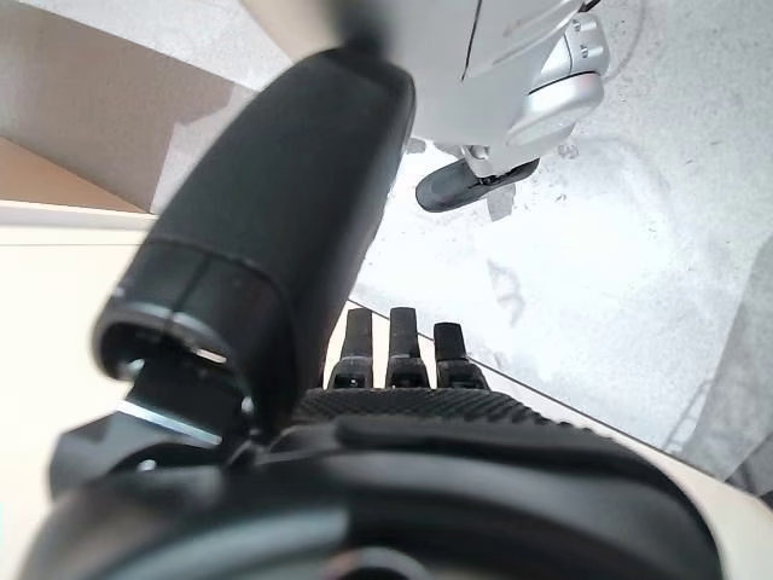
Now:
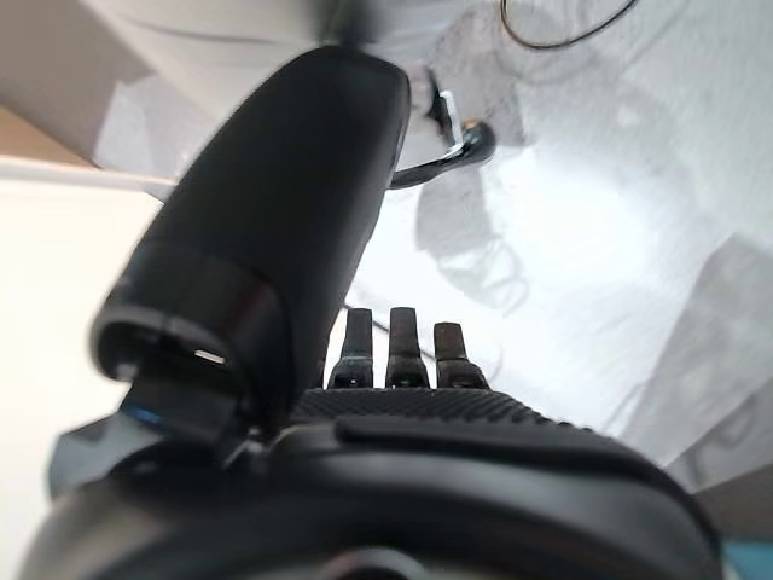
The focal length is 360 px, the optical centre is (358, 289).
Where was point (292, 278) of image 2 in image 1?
on the gripper
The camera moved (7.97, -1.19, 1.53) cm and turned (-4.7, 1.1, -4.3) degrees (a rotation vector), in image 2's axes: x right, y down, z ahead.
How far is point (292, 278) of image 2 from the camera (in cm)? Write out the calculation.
Match in image 1: it moves with the camera, so can't triangulate
Depth by eye ≈ 5.4 cm
